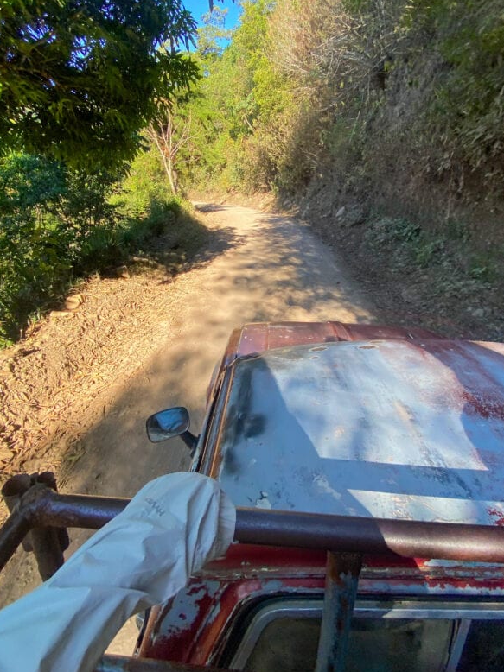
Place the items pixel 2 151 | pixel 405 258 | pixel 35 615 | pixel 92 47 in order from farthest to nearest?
pixel 405 258 → pixel 2 151 → pixel 92 47 → pixel 35 615

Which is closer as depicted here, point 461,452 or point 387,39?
point 461,452

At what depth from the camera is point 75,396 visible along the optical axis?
14.5ft

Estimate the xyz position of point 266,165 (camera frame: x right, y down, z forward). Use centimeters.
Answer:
(75, -901, 2014)

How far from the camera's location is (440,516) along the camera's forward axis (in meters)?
1.16

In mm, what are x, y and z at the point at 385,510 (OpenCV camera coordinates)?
(374, 486, 1165)

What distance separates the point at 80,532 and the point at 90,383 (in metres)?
1.99

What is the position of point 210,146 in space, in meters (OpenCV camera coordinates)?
(-2.71, -12.34, 24.66)

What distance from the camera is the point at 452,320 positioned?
5.50m

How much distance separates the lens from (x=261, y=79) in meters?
18.5

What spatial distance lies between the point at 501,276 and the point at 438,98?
3294 millimetres

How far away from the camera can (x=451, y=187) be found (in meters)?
7.03

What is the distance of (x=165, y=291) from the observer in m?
7.39

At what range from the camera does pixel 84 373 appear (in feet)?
15.8

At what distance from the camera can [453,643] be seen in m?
1.14

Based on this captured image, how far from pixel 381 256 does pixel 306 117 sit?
975cm

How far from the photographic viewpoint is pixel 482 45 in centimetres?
509

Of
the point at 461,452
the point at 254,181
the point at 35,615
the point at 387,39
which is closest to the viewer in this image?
the point at 35,615

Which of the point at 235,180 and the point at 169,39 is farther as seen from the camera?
the point at 235,180

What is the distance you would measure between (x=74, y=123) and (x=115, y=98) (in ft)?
1.90

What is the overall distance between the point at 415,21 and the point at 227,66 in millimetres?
23750

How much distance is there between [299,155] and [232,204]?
731 cm
